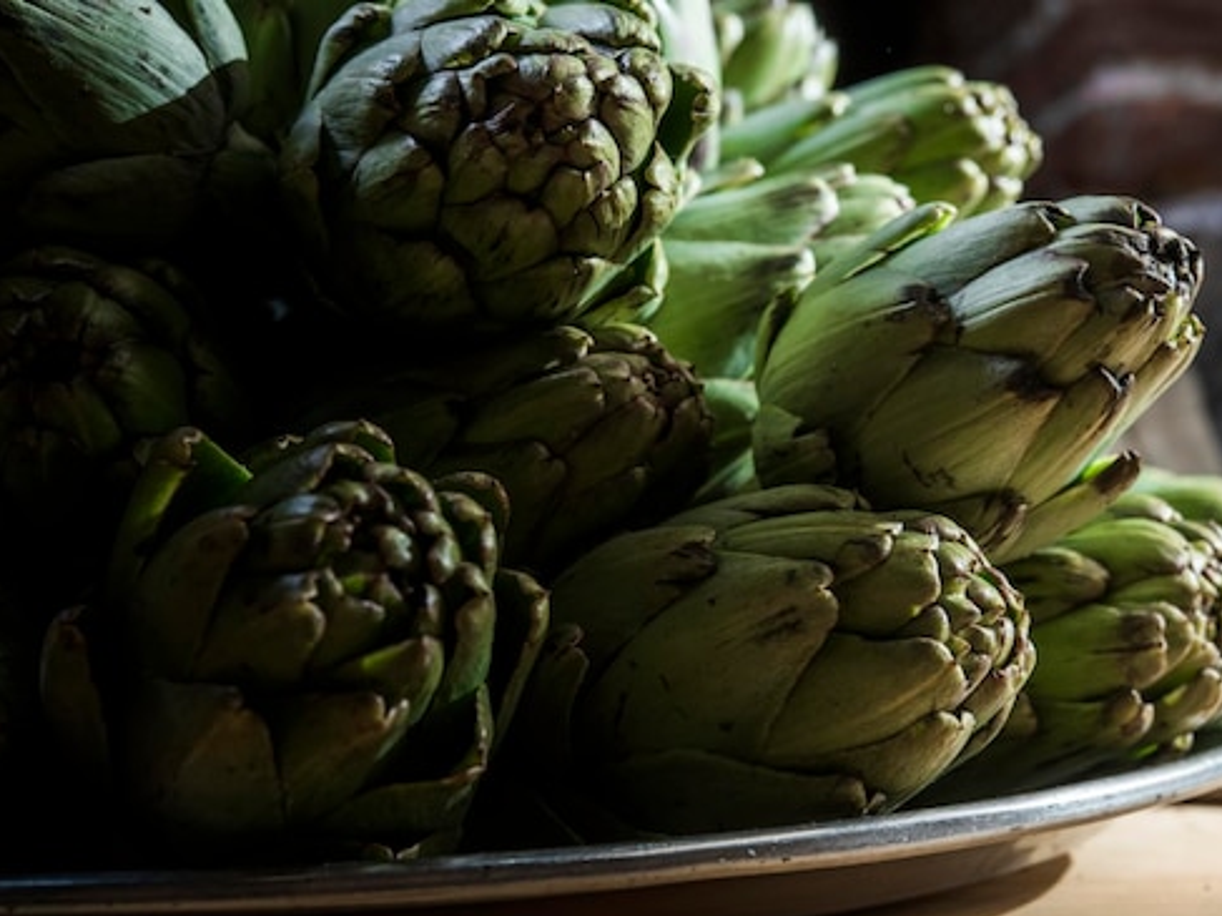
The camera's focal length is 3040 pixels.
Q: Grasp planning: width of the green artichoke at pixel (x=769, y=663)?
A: 0.063 meters.
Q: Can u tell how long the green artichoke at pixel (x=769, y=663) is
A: 0.100 meters.
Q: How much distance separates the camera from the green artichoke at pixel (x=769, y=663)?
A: 0.586 meters.
